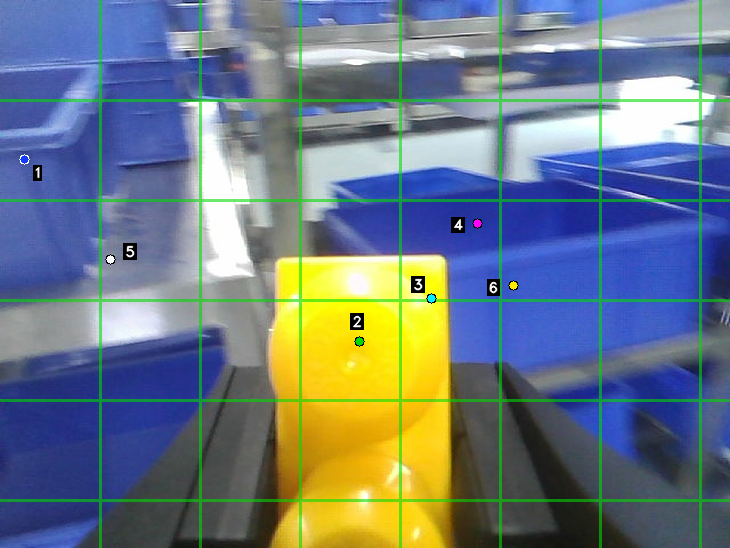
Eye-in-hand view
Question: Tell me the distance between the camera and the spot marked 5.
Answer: 65.4 cm

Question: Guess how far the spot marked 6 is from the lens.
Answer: 72.3 cm

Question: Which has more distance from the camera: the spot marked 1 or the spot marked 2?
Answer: the spot marked 1

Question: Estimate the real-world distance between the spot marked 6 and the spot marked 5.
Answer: 49.0 cm

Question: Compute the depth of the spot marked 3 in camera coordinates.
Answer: 9.4 cm

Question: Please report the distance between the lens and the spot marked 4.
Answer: 109.0 cm

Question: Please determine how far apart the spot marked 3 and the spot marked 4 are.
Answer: 102.0 cm

